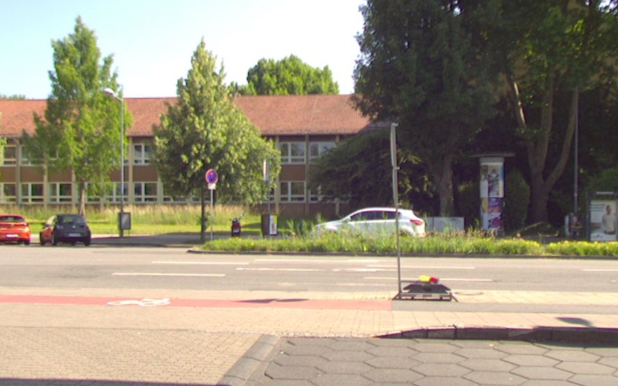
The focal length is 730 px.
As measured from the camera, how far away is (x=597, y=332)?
368 inches

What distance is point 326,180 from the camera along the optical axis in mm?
47909

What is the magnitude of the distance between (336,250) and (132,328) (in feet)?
49.4

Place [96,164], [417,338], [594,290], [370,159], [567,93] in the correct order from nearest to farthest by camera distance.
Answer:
1. [417,338]
2. [594,290]
3. [567,93]
4. [370,159]
5. [96,164]

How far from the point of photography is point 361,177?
4490 cm

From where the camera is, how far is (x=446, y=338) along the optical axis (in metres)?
7.91

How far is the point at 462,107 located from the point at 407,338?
28.6m

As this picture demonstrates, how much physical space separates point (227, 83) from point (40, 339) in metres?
25.9

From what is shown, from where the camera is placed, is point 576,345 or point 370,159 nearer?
point 576,345

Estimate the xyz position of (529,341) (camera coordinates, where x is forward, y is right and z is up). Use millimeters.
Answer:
(7832, 2333, -1529)

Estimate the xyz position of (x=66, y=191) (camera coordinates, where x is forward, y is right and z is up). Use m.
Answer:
(70.35, -23.44, 0.19)

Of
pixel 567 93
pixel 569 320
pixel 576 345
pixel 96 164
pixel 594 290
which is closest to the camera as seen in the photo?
pixel 576 345

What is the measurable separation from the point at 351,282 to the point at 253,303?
197 inches

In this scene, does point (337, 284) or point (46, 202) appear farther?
point (46, 202)

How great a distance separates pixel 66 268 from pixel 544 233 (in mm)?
28271

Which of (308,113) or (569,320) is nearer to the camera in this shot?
(569,320)

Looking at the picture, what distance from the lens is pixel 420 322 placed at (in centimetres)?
1051

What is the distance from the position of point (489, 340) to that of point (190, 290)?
402 inches

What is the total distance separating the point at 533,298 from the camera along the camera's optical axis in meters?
14.6

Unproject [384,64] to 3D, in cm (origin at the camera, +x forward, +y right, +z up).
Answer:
(3718, 377, 627)

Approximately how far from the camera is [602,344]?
25.2 feet

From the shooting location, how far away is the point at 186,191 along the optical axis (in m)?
31.8

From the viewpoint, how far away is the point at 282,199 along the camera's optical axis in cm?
7606
